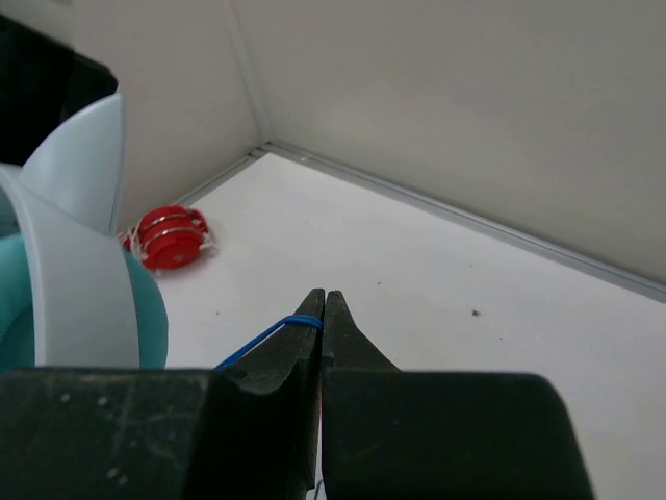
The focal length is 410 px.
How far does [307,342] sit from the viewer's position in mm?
95

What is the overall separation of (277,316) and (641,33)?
53.3cm

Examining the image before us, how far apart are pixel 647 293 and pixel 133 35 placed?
890mm

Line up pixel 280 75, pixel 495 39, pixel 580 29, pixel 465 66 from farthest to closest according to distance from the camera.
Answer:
pixel 280 75, pixel 465 66, pixel 495 39, pixel 580 29

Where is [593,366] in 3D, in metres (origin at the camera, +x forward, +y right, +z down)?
(0.470, 0.292, 0.138)

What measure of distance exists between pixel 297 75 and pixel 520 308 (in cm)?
58.3

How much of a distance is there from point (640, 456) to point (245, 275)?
1.772 ft

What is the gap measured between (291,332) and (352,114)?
707mm

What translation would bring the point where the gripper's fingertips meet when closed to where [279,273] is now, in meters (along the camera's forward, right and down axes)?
(0.495, -0.093, 0.022)

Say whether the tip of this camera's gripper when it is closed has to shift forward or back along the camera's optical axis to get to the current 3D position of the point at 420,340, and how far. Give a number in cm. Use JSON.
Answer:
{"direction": "forward", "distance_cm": 37.6}

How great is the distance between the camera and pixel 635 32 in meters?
0.408

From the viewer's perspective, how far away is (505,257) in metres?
0.607

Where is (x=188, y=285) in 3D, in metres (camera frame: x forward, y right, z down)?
(0.651, -0.245, 0.062)

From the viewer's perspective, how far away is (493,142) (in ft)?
1.947

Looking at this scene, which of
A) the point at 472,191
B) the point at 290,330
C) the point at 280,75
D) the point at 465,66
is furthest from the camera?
the point at 280,75

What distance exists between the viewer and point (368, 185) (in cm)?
78.3

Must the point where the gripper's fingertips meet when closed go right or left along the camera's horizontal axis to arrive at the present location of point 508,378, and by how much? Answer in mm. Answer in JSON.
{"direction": "right", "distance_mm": 20}

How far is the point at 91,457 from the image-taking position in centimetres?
2.9

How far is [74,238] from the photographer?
13.4 cm

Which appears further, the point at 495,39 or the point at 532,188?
the point at 532,188

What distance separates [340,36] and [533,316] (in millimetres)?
517

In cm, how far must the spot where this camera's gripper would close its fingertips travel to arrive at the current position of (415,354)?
39.3

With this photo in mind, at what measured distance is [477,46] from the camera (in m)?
0.522

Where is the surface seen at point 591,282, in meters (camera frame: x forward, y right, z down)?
(0.553, 0.341, 0.049)

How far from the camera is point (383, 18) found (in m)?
0.587

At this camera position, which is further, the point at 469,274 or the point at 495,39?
the point at 469,274
